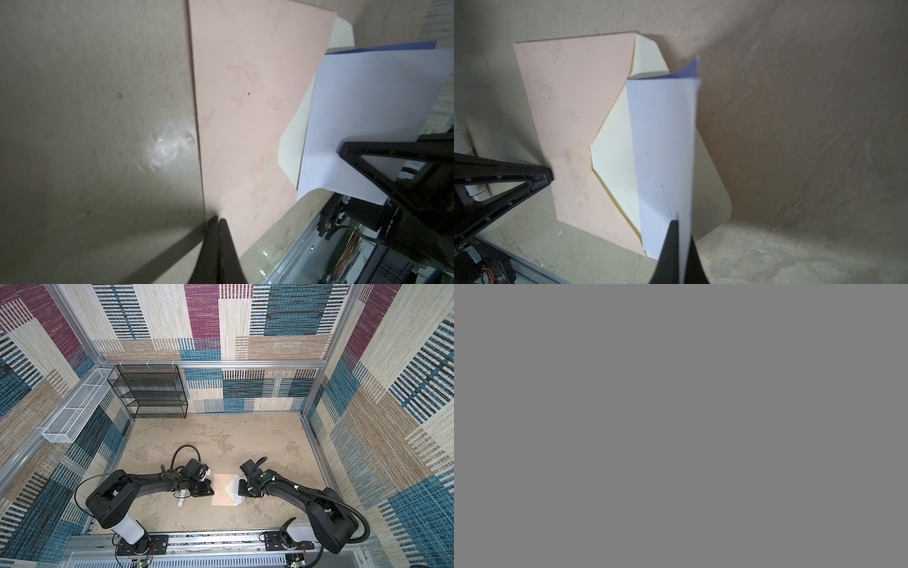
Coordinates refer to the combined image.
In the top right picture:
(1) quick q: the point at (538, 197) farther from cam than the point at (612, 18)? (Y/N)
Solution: Y
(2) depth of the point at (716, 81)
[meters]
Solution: 0.083
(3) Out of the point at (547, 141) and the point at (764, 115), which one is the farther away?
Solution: point at (547, 141)
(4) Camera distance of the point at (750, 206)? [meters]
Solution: 0.096
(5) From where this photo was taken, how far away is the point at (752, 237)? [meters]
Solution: 0.102
